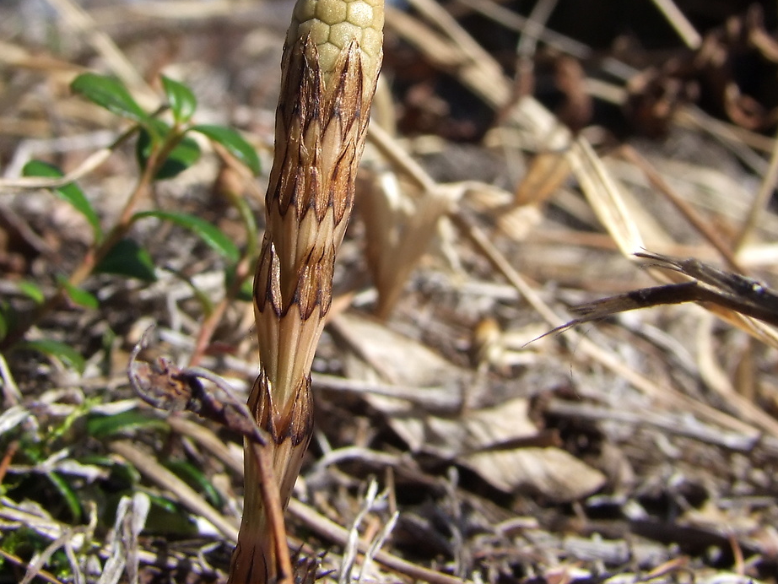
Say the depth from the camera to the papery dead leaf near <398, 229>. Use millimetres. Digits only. 207
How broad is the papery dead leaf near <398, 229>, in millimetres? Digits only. 12
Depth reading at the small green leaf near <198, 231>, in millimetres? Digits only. 168
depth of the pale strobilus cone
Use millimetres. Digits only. 116
